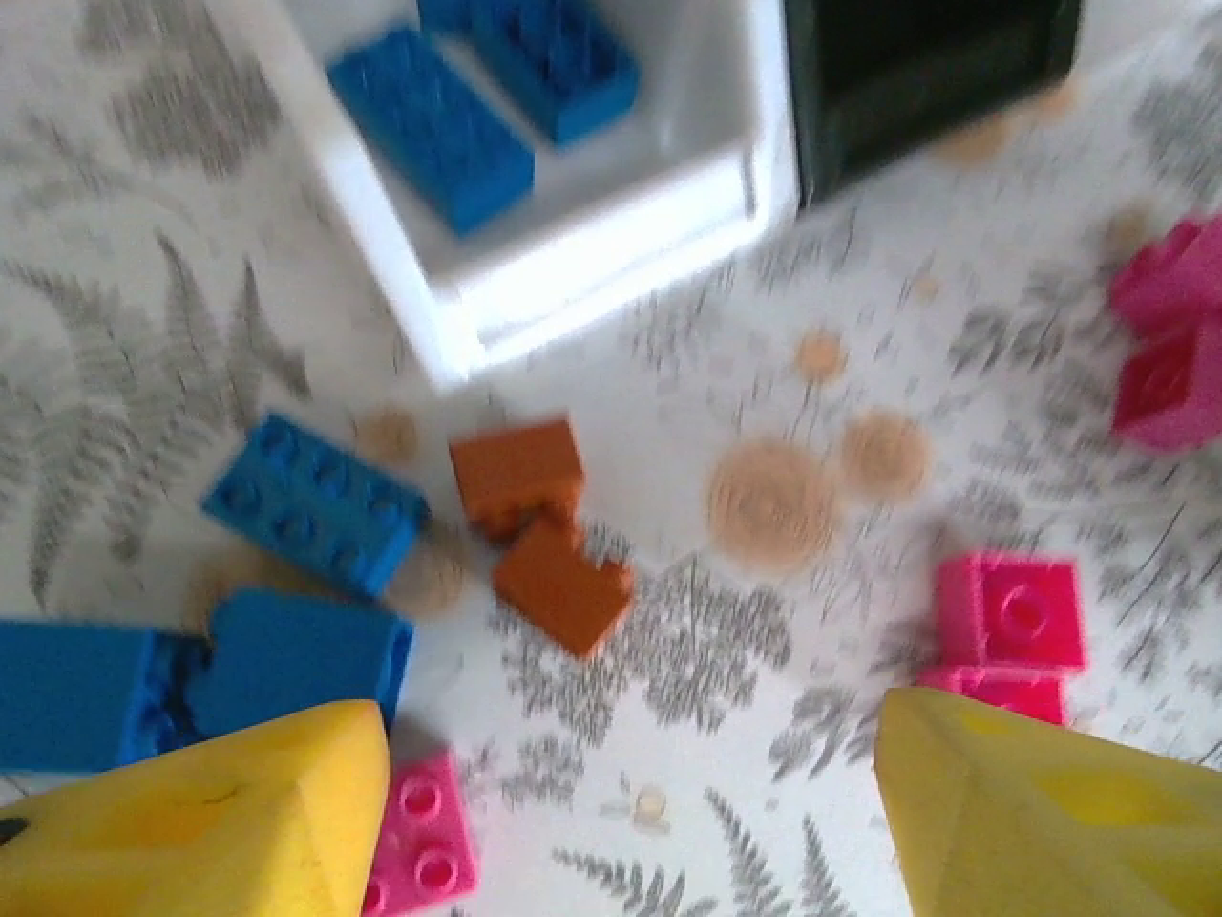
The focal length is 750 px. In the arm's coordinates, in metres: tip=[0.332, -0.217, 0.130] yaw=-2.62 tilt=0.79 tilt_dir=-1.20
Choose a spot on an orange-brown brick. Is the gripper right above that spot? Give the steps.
Orange-brown brick: pixel (575, 600)
Going straight down, the gripper lands at: (565, 720)
Offset right in the picture ≈ 0.000 m
Offset up in the picture ≈ 0.028 m
Picture right, in the arm's axes = (cos(yaw), sin(yaw)) = (cos(-2.62), sin(-2.62)) = (-0.867, -0.498)
Picture up, in the arm's axes = (-sin(yaw), cos(yaw)) = (0.498, -0.867)
Move = offset right · picture right + offset up · picture up = 0.000 · (-0.867, -0.498) + 0.028 · (0.498, -0.867) = (0.014, -0.024) m
Goal = tip + move = (0.332, -0.217) + (0.014, -0.024) = (0.346, -0.241) m
Distance to move = √(0.014² + (-0.024)²) = 0.028 m
Lined up (within 0.02 m)? 0.028 ≥ 0.02, so no
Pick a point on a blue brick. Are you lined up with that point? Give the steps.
Blue brick: pixel (308, 501)
Going straight down, the gripper lands at: (565, 720)
Offset right in the picture ≈ -0.068 m
Offset up in the picture ≈ 0.054 m
Picture right, in the arm's axes = (cos(yaw), sin(yaw)) = (cos(-2.62), sin(-2.62)) = (-0.867, -0.498)
Picture up, in the arm's axes = (-sin(yaw), cos(yaw)) = (0.498, -0.867)
Move = offset right · picture right + offset up · picture up = -0.068 · (-0.867, -0.498) + 0.054 · (0.498, -0.867) = (0.086, -0.013) m
Goal = tip + move = (0.332, -0.217) + (0.086, -0.013) = (0.418, -0.230) m
Distance to move = √(0.086² + (-0.013)²) = 0.087 m
Lined up (within 0.02 m)? 0.087 ≥ 0.02, so no
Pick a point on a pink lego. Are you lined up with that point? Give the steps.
Pink lego: pixel (1007, 606)
Going straight down, the gripper lands at: (565, 720)
Offset right in the picture ≈ 0.121 m
Offset up in the picture ≈ 0.028 m
Picture right, in the arm's axes = (cos(yaw), sin(yaw)) = (cos(-2.62), sin(-2.62)) = (-0.867, -0.498)
Picture up, in the arm's axes = (-sin(yaw), cos(yaw)) = (0.498, -0.867)
Move = offset right · picture right + offset up · picture up = 0.121 · (-0.867, -0.498) + 0.028 · (0.498, -0.867) = (-0.091, -0.085) m
Goal = tip + move = (0.332, -0.217) + (-0.091, -0.085) = (0.241, -0.302) m
Distance to move = √((-0.091)² + (-0.085)²) = 0.125 m
Lined up (within 0.02 m)? 0.125 ≥ 0.02, so no
